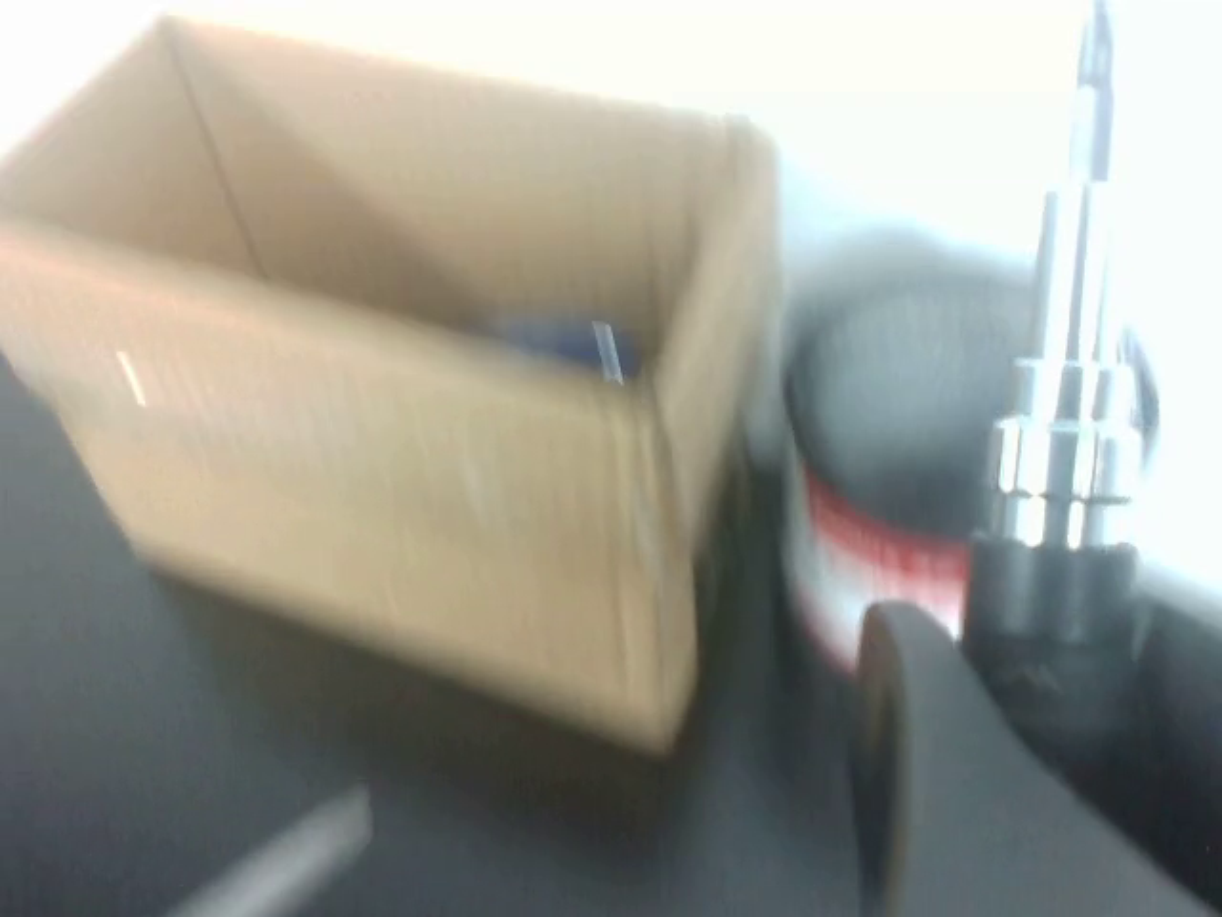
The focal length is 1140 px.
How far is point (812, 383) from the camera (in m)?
0.329
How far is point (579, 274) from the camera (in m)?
0.374
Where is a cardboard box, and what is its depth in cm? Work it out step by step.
Pixel: (260, 234)
Endpoints: (305, 619), (422, 68)
Size in the image = √((422 − 305)² + (619 − 68)²) = 563 px
Real size ≈ 17.9 cm
Distance = focal length × real size ÷ size in the image = 1140 × 17.9 ÷ 563 = 36.2 cm
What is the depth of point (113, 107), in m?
0.336
